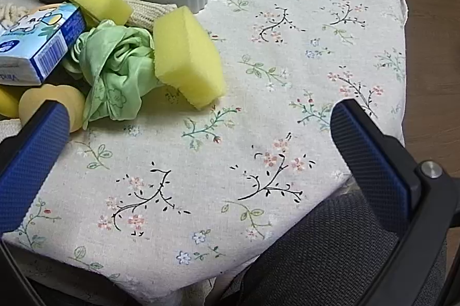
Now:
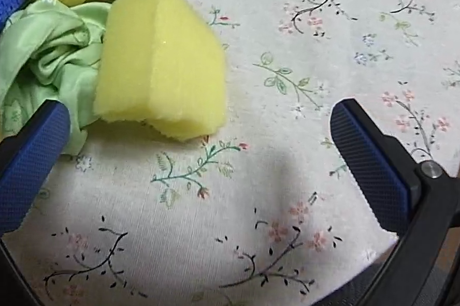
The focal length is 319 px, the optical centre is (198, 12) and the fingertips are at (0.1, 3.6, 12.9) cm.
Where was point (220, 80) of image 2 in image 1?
[220, 71]
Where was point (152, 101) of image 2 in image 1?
[189, 80]
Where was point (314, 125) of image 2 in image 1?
[282, 94]
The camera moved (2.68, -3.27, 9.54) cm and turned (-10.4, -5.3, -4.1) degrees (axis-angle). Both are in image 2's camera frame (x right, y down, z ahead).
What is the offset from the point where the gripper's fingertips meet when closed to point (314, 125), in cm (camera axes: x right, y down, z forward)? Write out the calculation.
Match in image 1: (282, 94)
Lens distortion: noticeable, but triangulation still works here
Without the rotation = (282, 94) rotated by (10.4, 5.3, 4.1) degrees = (307, 43)
Parallax in y = 43 - 125 = -82 px
Pixels from centre = 43 - 12 = 31 px
Depth = (focal length * move down - pixels from centre * move ahead) / parallax = (319 * (-3.27) - 31 * 9.54) / (-82) = (-1043.13 - 295.74) / (-82) = -1338.87 / (-82) = 16.3 cm
Right of the camera: about 6.5 cm
Down from the camera: about 6.4 cm
From the fingertips = (right, down, depth) - fingertips = (6.5, 6.4, 16.3) - (0.1, 3.6, 12.9) = (6.4, 2.8, 3.4) cm
Would closing now pinch that exact spot? no
